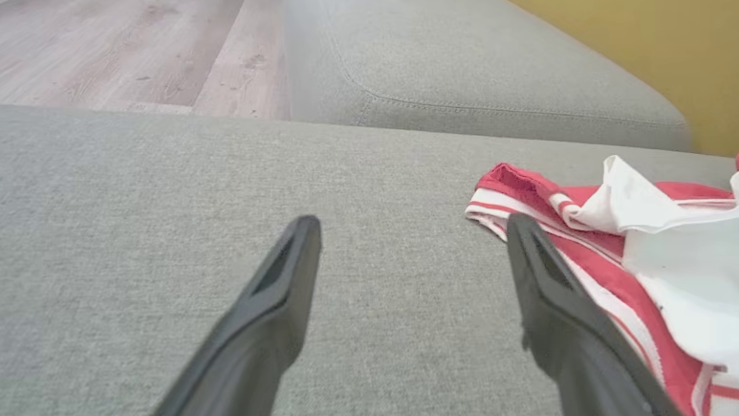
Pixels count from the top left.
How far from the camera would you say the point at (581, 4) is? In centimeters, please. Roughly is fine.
103
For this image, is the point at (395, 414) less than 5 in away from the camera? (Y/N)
N
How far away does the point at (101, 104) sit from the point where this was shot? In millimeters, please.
1106
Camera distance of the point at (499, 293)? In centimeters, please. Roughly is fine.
22
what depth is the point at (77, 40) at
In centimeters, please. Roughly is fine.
139
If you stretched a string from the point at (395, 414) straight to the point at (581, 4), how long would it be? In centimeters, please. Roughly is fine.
114
